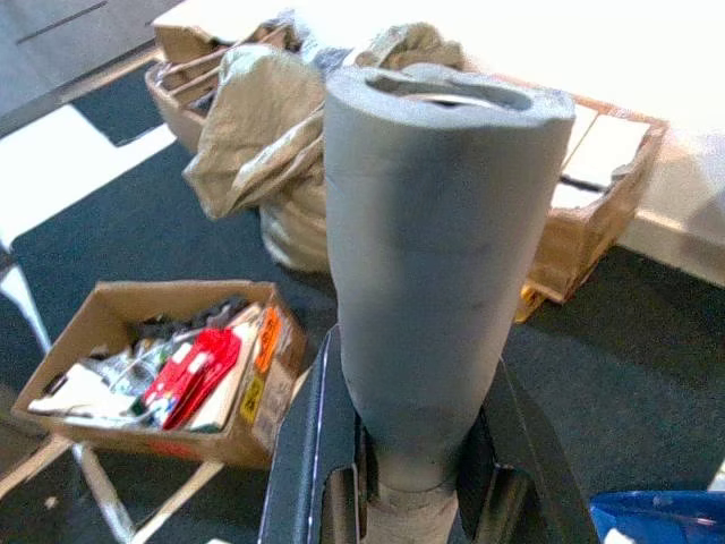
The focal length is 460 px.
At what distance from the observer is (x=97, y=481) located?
36.56 inches

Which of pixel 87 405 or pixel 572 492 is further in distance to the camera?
pixel 87 405

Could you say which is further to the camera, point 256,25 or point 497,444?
point 256,25

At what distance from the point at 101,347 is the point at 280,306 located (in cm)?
45.6

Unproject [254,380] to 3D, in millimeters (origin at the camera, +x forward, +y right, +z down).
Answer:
(817, -192, 201)

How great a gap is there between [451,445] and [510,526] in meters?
0.015

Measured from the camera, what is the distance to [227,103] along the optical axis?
879mm

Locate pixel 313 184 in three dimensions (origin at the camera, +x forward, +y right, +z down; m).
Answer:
(0.916, -0.097, -0.166)

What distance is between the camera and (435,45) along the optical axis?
37.21 inches

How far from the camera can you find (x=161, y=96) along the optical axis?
137.6cm

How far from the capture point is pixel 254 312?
0.927 meters

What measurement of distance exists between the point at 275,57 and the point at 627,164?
0.701m

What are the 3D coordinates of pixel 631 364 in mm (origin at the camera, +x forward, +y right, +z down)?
(827, 489, 176)

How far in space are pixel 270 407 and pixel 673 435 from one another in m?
0.691

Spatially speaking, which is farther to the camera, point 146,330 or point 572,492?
point 146,330

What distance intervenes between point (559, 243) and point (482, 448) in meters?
0.758

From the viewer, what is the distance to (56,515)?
904mm

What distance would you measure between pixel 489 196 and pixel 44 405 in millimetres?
1082

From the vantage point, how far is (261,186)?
89.1cm

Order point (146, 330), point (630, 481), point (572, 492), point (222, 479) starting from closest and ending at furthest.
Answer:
point (572, 492)
point (630, 481)
point (222, 479)
point (146, 330)

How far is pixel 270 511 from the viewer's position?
0.204ft

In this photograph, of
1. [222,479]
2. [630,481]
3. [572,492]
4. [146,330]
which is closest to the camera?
[572,492]

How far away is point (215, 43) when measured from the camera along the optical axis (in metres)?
1.188
